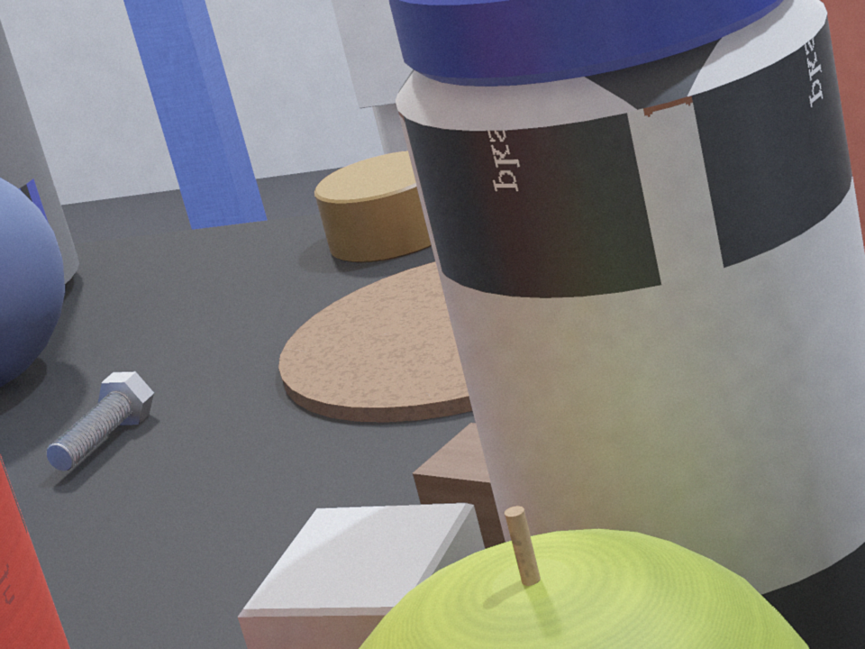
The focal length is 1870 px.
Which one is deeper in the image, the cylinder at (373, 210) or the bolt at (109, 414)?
the cylinder
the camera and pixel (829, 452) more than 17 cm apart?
yes
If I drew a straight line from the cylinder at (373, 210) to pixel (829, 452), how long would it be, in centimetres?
27.7 cm
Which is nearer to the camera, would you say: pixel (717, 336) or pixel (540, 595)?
pixel (540, 595)
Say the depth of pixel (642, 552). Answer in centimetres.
24.2 cm
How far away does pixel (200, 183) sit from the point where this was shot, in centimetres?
265.0 cm
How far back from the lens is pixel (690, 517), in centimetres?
28.5 cm
